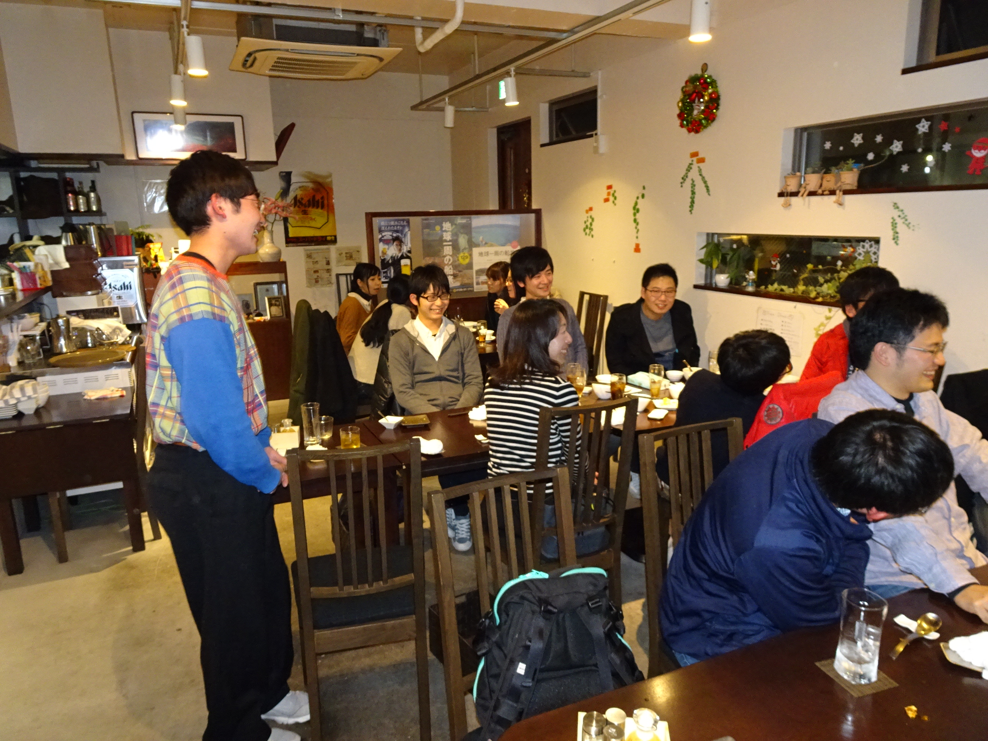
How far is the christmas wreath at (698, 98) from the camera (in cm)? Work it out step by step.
Opposite edges: (706, 64), (689, 132)
Actual span ≈ 38.9 cm
Apparent span = √((706 - 689)² + (132 - 64)²) = 70 px
Focal length ≈ 680 px
Distance from the camera = focal length × actual span / apparent span = 680 × 38.9 / 70 = 377.9 cm
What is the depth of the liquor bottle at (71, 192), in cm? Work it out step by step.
Opposite edges: (68, 177), (72, 211)
Actual span ≈ 29.4 cm
Apparent span = √((72 - 68)² + (211 - 177)²) = 34 px
Distance from the camera = focal length × actual span / apparent span = 680 × 29.4 / 34 = 588.0 cm
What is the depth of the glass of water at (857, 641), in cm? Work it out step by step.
Opposite edges: (866, 588), (853, 683)
Actual span ≈ 17.4 cm
Apparent span = √((866 - 853)² + (683 - 588)²) = 96 px
Distance from the camera = focal length × actual span / apparent span = 680 × 17.4 / 96 = 123.2 cm
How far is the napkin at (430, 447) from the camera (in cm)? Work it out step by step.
Opposite edges: (414, 438), (442, 441)
Actual span ≈ 10.7 cm
Apparent span = √((442 - 414)² + (441 - 438)²) = 28 px
Distance from the camera = focal length × actual span / apparent span = 680 × 10.7 / 28 = 259.9 cm
